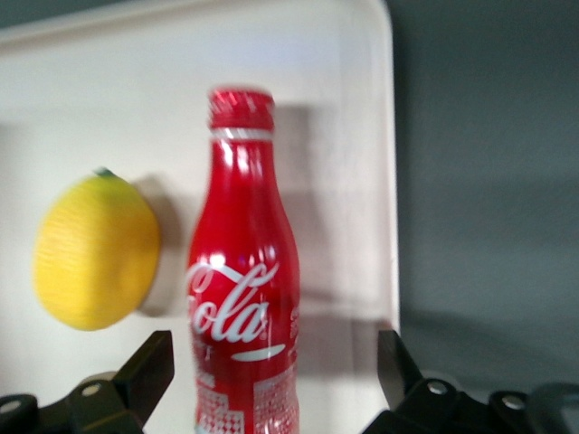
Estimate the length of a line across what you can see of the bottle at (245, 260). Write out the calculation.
Actual size ≈ 4.7 cm
Edges: (189, 260), (298, 260)
Size in pixels = 298 − 189 = 109 px
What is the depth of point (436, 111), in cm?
16.2
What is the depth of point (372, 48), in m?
0.163
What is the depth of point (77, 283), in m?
0.158
